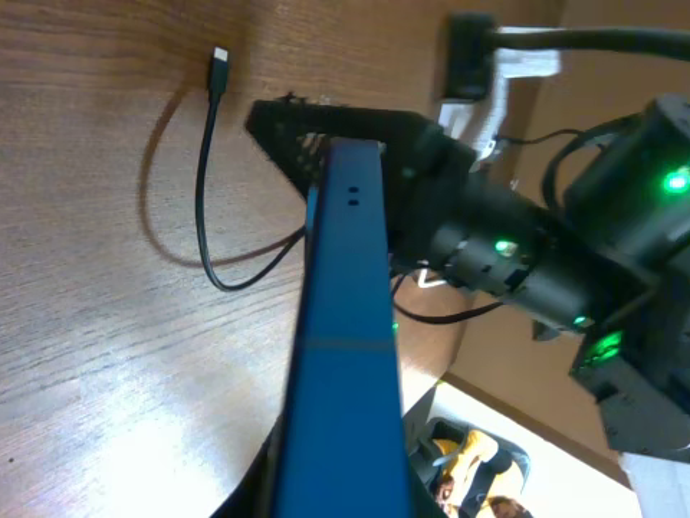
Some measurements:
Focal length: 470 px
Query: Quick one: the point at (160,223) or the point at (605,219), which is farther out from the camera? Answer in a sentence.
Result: Of the point at (605,219) and the point at (160,223), the more distant from the viewpoint is the point at (160,223).
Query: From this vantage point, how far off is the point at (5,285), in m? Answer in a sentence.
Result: Relative to the camera, the point at (5,285) sits at a depth of 0.218 m.
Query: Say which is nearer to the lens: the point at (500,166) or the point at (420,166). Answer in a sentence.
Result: Between the point at (500,166) and the point at (420,166), the lens is nearest to the point at (420,166).
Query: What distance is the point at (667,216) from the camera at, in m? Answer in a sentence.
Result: In this image, the depth of the point at (667,216) is roughly 0.195 m.
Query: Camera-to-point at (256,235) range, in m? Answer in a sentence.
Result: Measured from the camera, the point at (256,235) is 0.351 m away.
